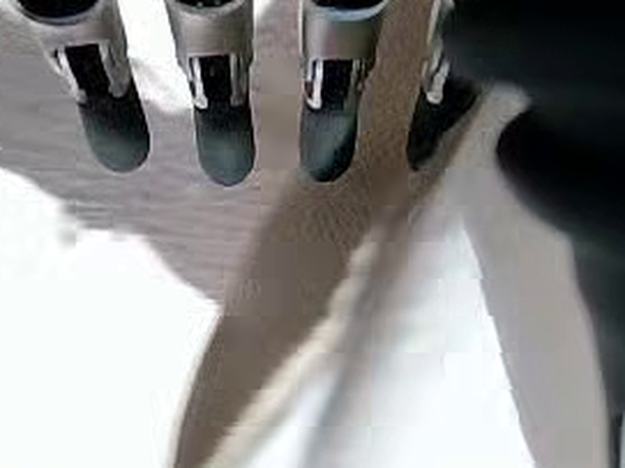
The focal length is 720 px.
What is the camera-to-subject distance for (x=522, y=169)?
2.65 inches

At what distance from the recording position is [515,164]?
0.068 meters

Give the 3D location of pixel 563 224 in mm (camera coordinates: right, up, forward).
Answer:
(22, 0, 66)

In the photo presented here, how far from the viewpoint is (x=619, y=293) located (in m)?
0.066

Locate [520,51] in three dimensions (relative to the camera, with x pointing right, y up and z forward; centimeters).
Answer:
(1.6, 1.4, 6.1)

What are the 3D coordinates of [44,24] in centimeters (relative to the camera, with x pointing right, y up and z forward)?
(-4.6, 3.6, 12.9)

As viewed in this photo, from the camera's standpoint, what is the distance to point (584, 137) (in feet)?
0.205

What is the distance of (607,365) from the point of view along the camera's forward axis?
2.83 inches

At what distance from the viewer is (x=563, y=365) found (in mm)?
124

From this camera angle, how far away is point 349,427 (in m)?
0.132

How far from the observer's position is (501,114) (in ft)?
0.452

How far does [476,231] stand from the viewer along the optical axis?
0.439 feet
